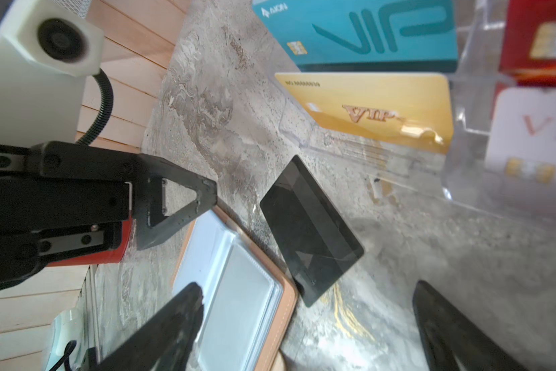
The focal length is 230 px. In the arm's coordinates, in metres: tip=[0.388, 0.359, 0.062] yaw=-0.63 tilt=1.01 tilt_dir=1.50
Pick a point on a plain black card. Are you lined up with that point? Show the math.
Plain black card: pixel (320, 248)
Spot straight below the gripper: (355, 282)
Error right in the picture ≈ -0.024 m
Error up in the picture ≈ 0.017 m
Picture right, in the arm's axes = (cos(yaw), sin(yaw)) = (cos(-0.63), sin(-0.63)) = (0.808, -0.589)
Picture up, in the arm's axes = (-sin(yaw), cos(yaw)) = (0.589, 0.808)
Move = error right * picture right + error up * picture up = -0.024 * (0.808, -0.589) + 0.017 * (0.589, 0.808) = (-0.009, 0.028) m
Goal = tip + move = (0.388, 0.359) + (-0.009, 0.028) = (0.379, 0.387) m
Distance to move = sqrt((-0.009)^2 + 0.028^2) = 0.029 m
Lined up (within 0.02 m)? 0.029 >= 0.02, so no
